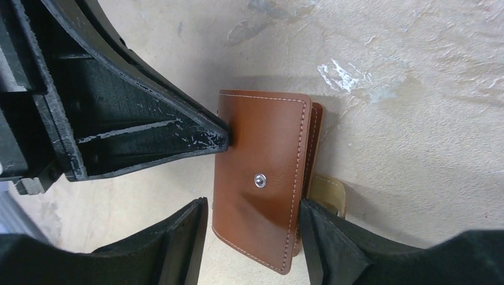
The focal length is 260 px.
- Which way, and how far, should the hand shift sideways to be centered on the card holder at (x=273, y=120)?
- Right: 11mm.
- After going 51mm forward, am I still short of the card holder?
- Nope.
